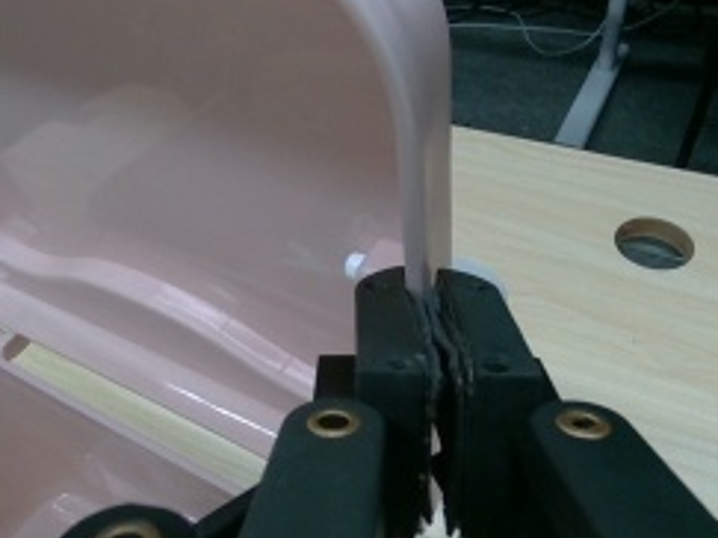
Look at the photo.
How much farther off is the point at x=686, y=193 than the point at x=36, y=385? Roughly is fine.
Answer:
approx. 22 cm
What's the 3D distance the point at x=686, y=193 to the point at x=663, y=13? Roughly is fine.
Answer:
approx. 155 cm
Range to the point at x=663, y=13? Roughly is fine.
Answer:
approx. 173 cm
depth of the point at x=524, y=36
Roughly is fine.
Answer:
approx. 185 cm
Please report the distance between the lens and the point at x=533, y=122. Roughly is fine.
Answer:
approx. 156 cm
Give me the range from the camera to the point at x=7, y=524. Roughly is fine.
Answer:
approx. 31 cm
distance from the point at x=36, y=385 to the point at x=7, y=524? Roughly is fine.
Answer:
approx. 13 cm
